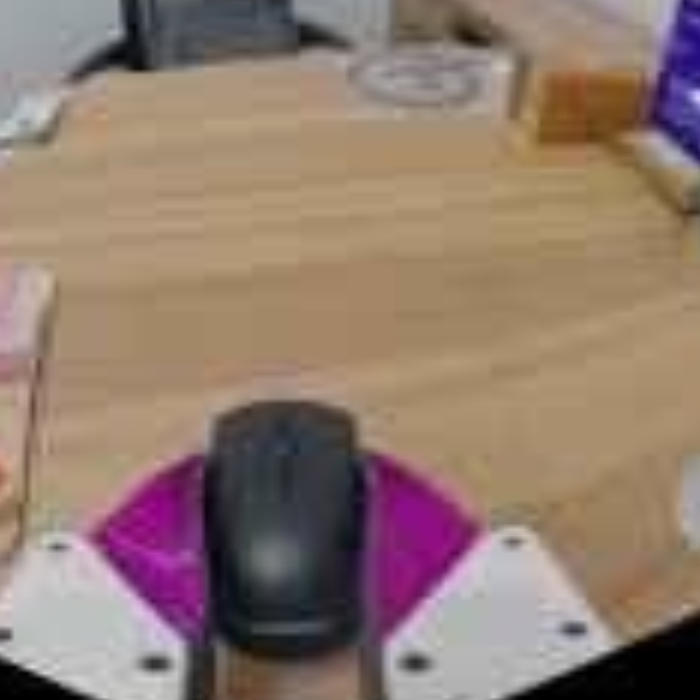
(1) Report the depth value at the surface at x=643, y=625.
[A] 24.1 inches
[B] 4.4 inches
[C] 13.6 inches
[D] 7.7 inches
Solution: D
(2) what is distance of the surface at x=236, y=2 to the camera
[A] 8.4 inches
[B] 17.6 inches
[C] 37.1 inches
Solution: C
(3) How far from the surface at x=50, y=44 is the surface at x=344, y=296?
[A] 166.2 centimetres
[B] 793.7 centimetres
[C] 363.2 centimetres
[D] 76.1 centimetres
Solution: A
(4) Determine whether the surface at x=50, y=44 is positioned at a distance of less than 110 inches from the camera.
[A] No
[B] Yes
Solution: B
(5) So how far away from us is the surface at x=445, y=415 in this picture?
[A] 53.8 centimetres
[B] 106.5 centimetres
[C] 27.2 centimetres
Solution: C
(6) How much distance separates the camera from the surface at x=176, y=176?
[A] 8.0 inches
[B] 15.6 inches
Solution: B
